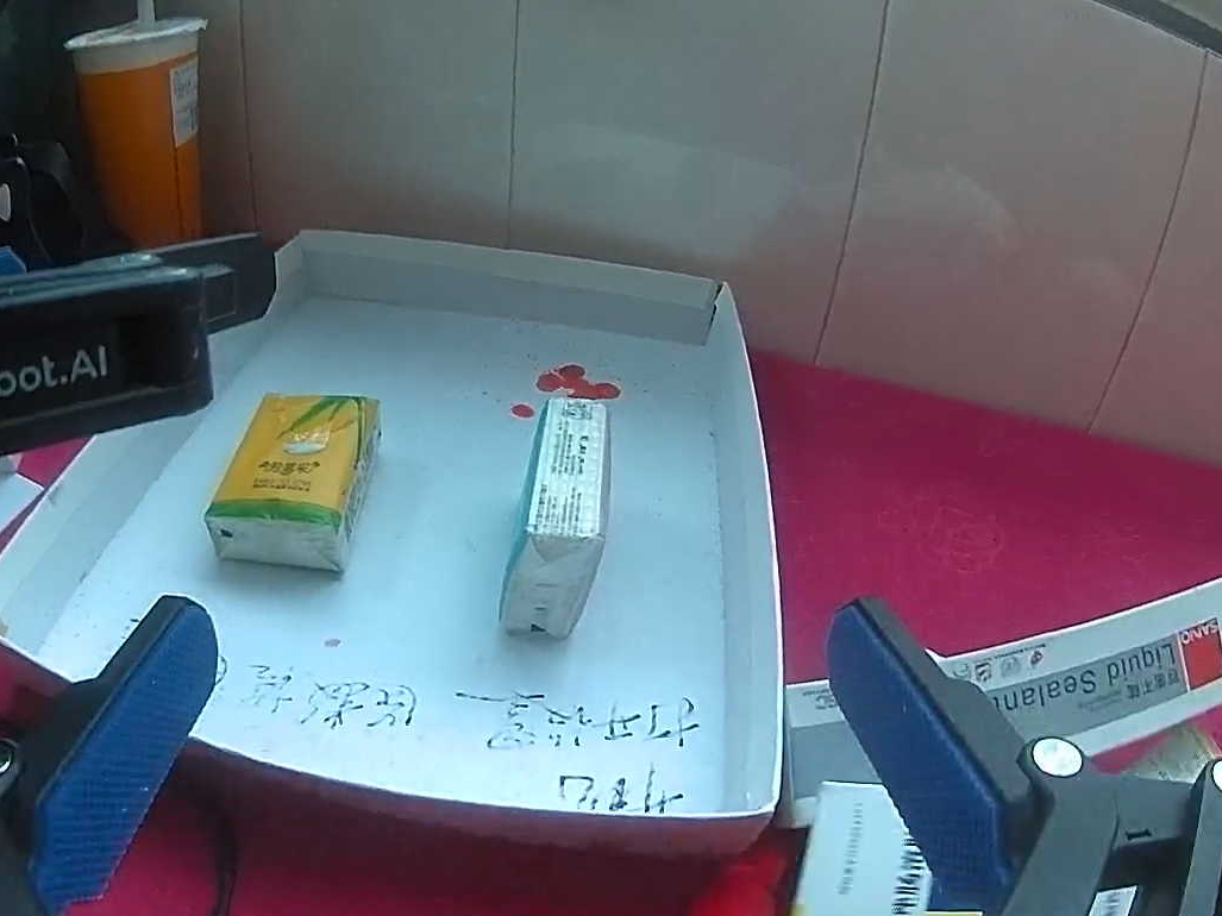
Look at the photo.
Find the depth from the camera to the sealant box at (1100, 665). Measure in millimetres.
160 mm

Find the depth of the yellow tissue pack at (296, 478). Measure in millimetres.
259 mm

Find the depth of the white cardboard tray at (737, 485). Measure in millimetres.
289 mm

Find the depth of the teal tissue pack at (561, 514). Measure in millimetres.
223 mm

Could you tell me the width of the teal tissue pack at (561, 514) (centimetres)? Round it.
3 cm

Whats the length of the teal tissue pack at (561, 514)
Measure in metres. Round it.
0.08 m

